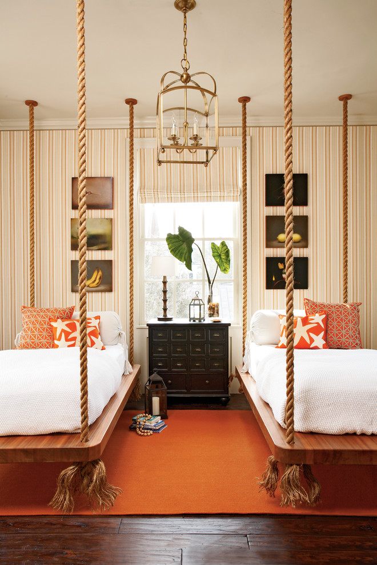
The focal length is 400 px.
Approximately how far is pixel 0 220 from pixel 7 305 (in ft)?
3.16

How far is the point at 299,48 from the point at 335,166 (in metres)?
1.58

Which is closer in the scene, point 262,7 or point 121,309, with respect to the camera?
point 262,7

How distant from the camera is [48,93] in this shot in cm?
384

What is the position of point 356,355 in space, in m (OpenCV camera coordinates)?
(1.26, 0.55, 2.97)

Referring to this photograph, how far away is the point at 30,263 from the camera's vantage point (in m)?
4.21

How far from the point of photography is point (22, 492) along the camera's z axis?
91.4 inches

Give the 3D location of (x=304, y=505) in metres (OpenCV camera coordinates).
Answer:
(0.64, 1.24, 2.19)

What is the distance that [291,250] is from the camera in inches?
81.4

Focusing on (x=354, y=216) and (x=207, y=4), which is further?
(x=354, y=216)

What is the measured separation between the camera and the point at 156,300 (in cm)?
454

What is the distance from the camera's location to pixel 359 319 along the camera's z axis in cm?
371

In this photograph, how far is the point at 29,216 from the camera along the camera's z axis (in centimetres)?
423

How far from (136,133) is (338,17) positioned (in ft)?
7.80

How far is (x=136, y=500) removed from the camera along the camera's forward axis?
7.32ft

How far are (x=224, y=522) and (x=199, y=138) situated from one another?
7.10 feet

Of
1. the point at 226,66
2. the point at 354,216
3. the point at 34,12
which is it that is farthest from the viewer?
the point at 354,216

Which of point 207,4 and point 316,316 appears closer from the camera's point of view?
point 207,4

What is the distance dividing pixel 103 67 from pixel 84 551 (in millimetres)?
3453

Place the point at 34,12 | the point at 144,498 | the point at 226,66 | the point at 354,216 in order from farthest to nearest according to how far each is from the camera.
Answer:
the point at 354,216 > the point at 226,66 > the point at 34,12 > the point at 144,498

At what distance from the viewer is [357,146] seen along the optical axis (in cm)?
437

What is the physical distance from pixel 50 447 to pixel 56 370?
1.63ft

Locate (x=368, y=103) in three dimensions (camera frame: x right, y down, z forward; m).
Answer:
(1.85, -1.84, 4.07)
